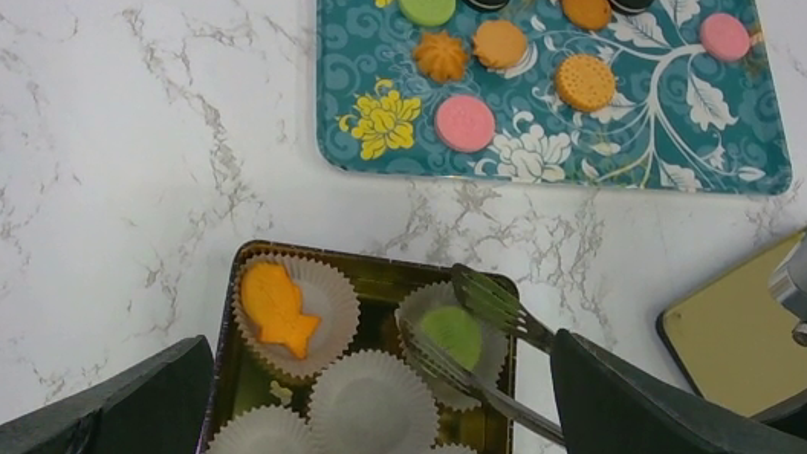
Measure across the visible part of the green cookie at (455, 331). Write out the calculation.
True size ≈ 4.2 cm
Opposite edges: (431, 310), (481, 353)
Size in the image = √((481 - 431)² + (353 - 310)²) = 66 px
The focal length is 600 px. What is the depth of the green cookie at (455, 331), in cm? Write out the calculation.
Distance = focal length × true size / size in the image = 600 × 4.2 / 66 = 38.2 cm
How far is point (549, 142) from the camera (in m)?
0.45
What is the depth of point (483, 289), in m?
0.36
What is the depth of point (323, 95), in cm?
42.7
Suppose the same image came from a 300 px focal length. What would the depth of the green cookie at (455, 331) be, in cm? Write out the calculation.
Distance = focal length × true size / size in the image = 300 × 4.2 / 66 = 19.1 cm
